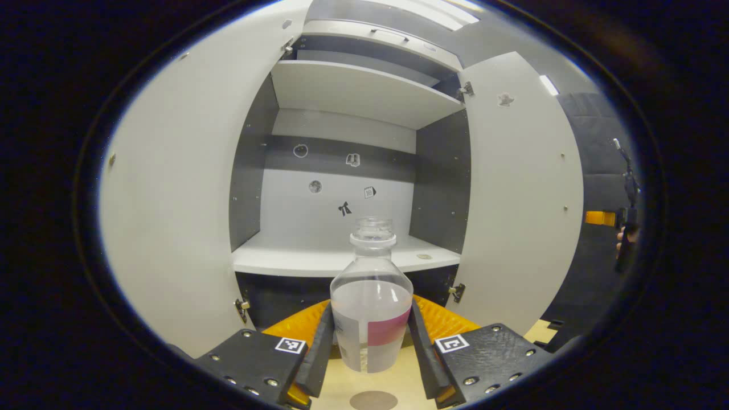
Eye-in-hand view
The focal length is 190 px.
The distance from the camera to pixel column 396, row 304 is 0.101 meters.
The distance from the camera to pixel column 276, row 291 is 0.476 meters.
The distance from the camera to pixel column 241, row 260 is 0.266 meters.
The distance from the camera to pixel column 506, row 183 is 0.298 meters.
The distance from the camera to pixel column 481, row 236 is 0.352 meters.
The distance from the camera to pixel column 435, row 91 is 0.374 meters.
